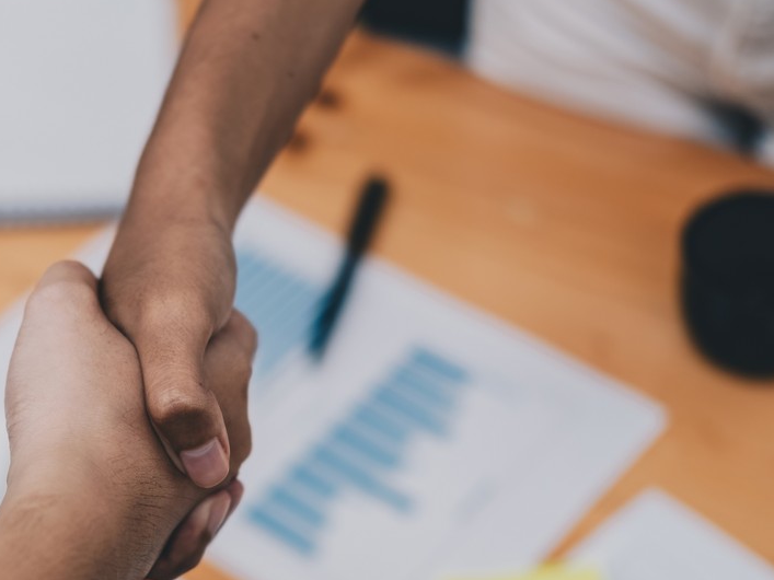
[request] Does the white paper @ x=440, y=479 or the blank notebook page sit farther from the camera?
[reply] The blank notebook page.
[request] Could you estimate how far the black pen is from the camera? (in centimeters)
[reply] Approximately 77.8 centimeters.
